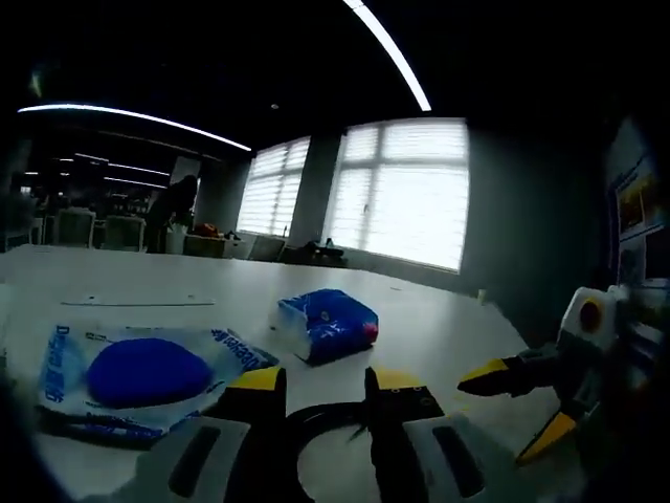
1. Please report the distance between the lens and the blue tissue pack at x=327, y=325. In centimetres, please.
27.6 centimetres
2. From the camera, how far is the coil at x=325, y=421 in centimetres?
13.9 centimetres
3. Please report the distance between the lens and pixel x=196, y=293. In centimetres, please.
38.2 centimetres
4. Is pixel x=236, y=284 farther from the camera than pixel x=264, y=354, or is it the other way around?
Pixel x=236, y=284
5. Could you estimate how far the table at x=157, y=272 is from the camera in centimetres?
44.1 centimetres
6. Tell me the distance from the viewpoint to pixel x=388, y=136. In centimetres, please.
247.3 centimetres
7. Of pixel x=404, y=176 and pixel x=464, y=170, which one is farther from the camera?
Pixel x=404, y=176
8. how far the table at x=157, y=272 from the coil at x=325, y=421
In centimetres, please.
54.6 centimetres
